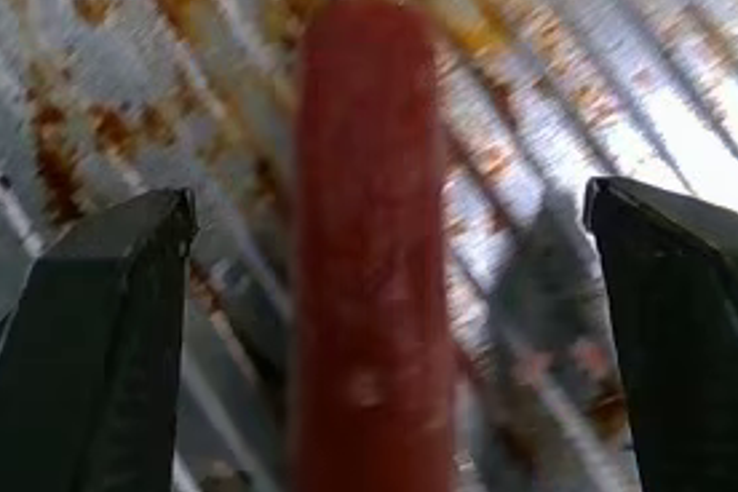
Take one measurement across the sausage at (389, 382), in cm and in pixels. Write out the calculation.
Actual span ≈ 1.6 cm
Edge pixels: (292, 386), (455, 380)
Span in pixels = √((455 - 292)² + (386 - 380)²) = 163 px
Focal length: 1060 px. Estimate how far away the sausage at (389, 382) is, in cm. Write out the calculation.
Depth = focal length × actual span / span in pixels = 1060 × 1.6 / 163 = 10.4 cm
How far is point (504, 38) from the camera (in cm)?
11.7
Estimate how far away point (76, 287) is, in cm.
7.8
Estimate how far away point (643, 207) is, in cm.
10.0
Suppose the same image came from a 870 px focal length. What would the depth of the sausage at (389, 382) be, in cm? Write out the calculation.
Depth = focal length × actual span / span in pixels = 870 × 1.6 / 163 = 8.5 cm
